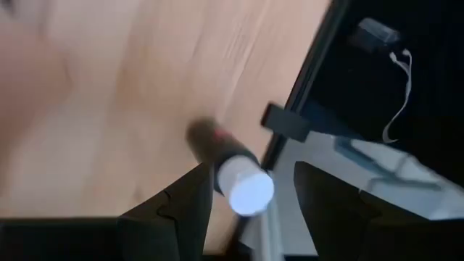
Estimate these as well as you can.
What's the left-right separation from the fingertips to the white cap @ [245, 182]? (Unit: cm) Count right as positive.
-0.4
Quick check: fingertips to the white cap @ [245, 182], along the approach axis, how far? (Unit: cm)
1.2
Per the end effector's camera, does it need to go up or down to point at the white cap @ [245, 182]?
down
